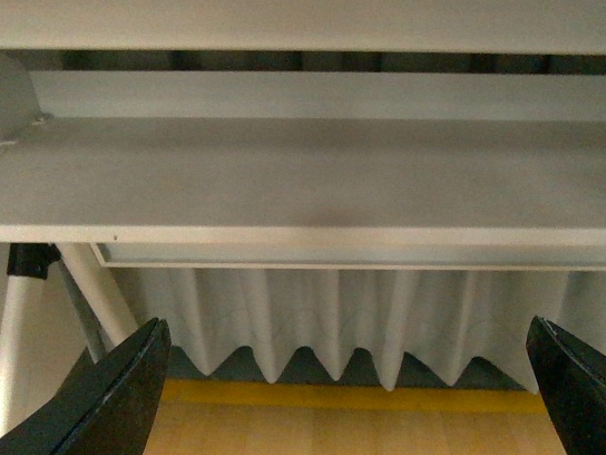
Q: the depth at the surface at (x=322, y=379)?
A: 34.5 inches
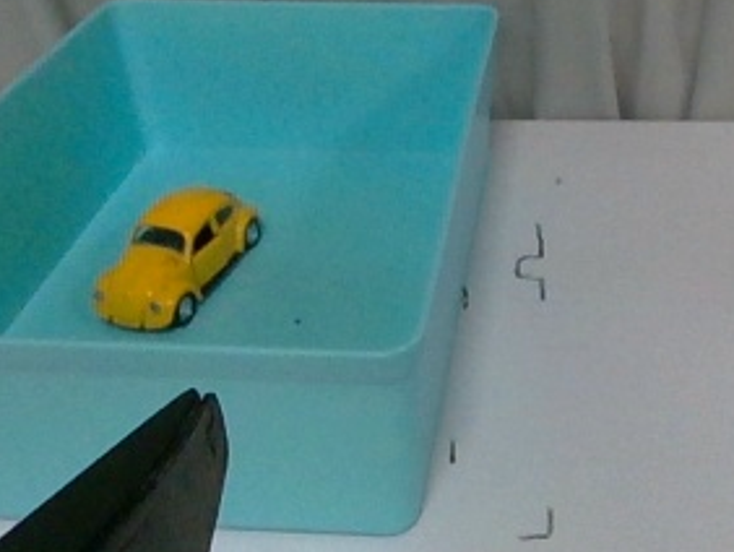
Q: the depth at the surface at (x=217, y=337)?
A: 20.9 inches
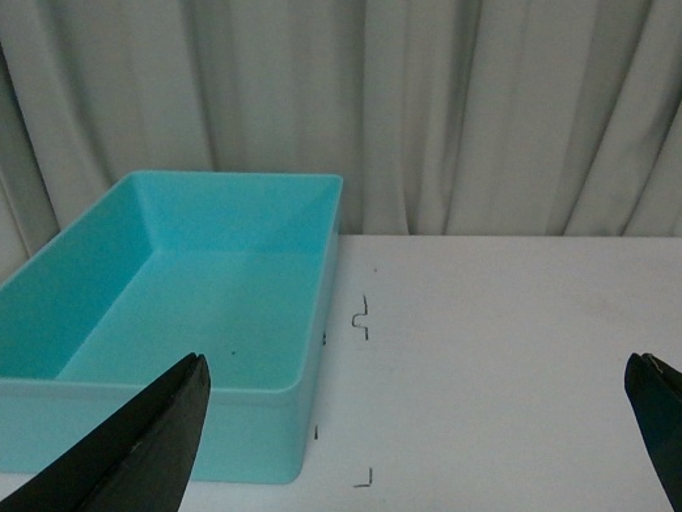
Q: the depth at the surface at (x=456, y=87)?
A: 21.0 inches
